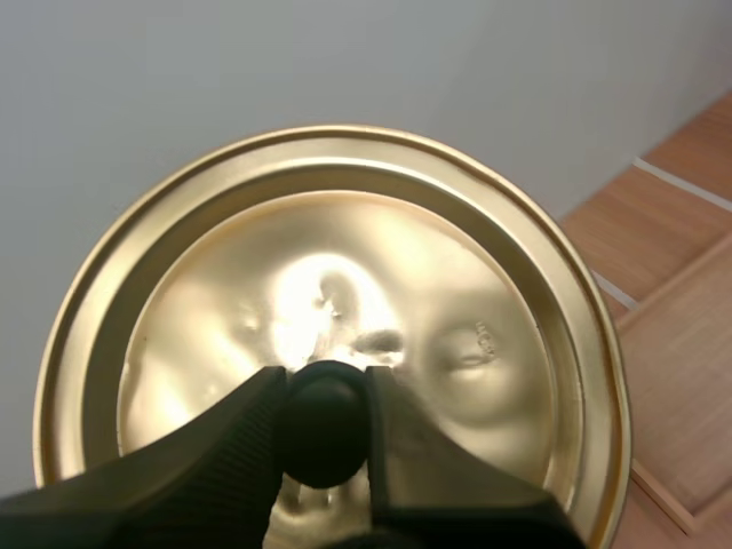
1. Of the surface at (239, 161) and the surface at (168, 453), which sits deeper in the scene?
The surface at (239, 161)
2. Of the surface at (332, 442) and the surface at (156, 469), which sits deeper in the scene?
The surface at (332, 442)
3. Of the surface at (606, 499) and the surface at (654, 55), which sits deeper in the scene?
The surface at (654, 55)
